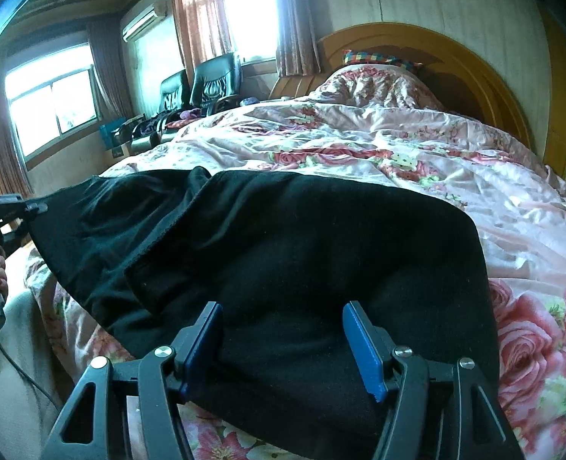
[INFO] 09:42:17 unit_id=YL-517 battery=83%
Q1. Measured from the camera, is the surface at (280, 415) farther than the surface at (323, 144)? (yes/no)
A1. No.

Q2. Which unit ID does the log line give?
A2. The log line gives the unit ID as YL-517.

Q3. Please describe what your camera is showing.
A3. Grippers are holding a dark piece of clothing over a bed with a floral cover, with a curved brown headboard, black chairs and curtained windows behind.

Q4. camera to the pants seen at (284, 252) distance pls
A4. 15.6cm.

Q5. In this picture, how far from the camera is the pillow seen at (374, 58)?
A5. 115.9cm.

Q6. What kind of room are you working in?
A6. A bedroom

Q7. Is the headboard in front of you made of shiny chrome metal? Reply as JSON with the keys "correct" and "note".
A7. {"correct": false, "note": "The headboard is brown and looks wooden, not chrome metal."}

